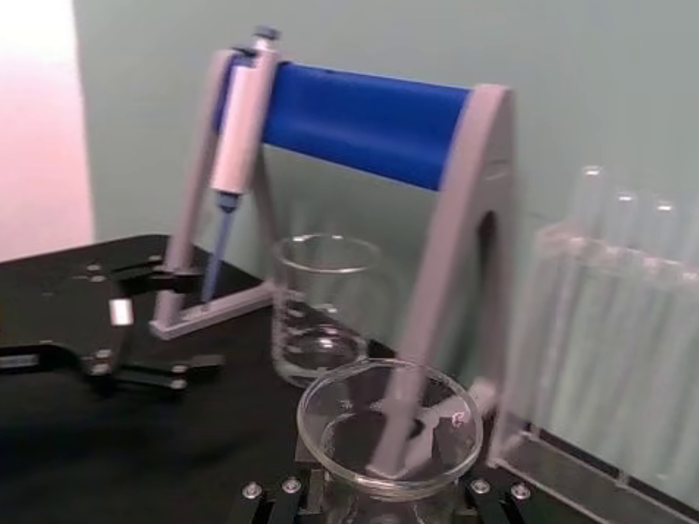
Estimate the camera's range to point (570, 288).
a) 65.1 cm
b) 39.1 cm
b) 39.1 cm
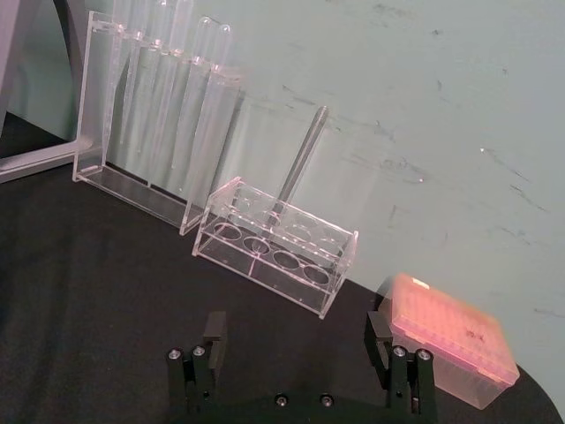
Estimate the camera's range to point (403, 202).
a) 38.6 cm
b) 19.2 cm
a) 38.6 cm
